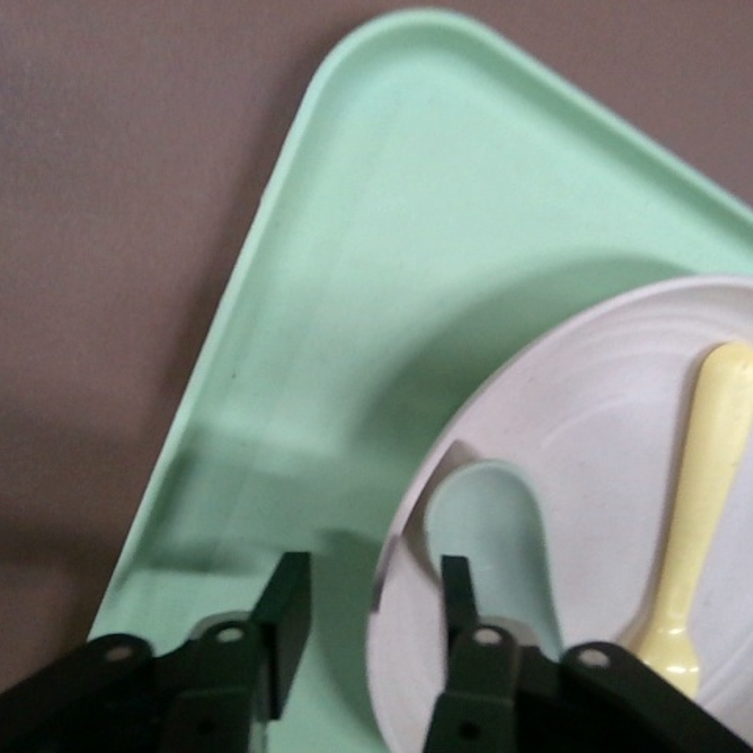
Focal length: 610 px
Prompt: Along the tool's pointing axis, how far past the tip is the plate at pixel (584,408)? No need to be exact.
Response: I'd say 2 cm.

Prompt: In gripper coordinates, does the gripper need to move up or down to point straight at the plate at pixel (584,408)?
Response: You'd move up.

